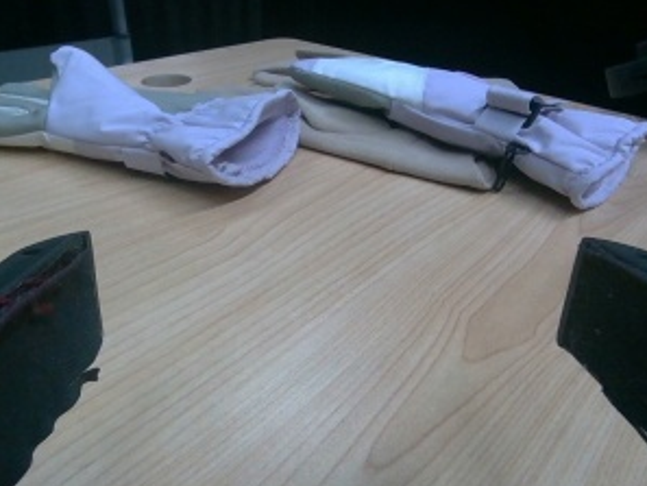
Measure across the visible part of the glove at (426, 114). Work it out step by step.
Physical size ≈ 22.6 cm
Opposite edges: (295, 79), (627, 169)
Apparent size = sqrt((627 - 295)^2 + (169 - 79)^2) = 344 px
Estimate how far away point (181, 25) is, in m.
0.981
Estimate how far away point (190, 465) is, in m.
0.138
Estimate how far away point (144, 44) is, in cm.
105.6
